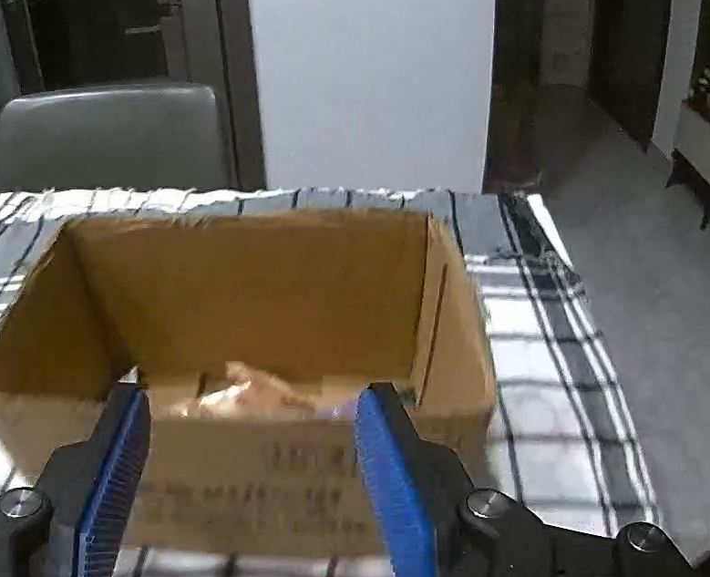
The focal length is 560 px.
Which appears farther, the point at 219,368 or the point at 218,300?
the point at 219,368

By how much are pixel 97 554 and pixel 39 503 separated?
12 mm

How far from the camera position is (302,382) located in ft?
1.342

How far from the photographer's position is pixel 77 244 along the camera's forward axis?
0.324 metres

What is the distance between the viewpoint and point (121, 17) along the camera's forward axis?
294.3cm

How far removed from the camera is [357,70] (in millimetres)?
1322

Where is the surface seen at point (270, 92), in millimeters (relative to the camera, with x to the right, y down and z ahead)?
(-208, -500, 1364)

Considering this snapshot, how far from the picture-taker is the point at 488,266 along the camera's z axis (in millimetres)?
547

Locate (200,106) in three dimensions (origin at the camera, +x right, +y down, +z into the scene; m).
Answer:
(-0.195, -0.236, 0.679)

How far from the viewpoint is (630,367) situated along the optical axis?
1449mm

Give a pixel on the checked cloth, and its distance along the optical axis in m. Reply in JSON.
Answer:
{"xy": [545, 438], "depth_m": 0.382}

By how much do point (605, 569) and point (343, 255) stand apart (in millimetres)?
278

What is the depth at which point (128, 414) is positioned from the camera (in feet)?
0.347

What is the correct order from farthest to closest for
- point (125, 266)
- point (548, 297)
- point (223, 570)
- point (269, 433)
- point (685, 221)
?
1. point (685, 221)
2. point (548, 297)
3. point (125, 266)
4. point (223, 570)
5. point (269, 433)

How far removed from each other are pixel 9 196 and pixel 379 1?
955 mm

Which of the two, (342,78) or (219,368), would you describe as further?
(342,78)

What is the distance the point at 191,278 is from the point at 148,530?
16.0cm

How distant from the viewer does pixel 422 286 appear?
0.361 m
